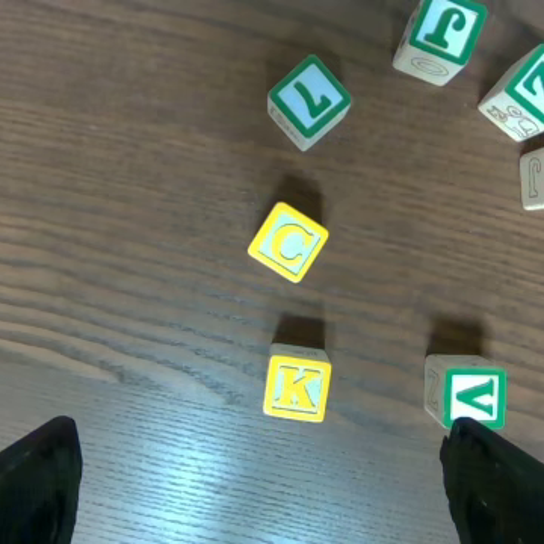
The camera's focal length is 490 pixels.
Suppose the block at pixel [528, 103] stays put and the gripper edges right from the camera's view. Does the gap between them shrink?
Options: yes | no
yes

Which edge of the block at pixel [528, 103], left or right as the camera sees it, should a person grab to hold it at the end nearest the gripper?
Options: left | right
left

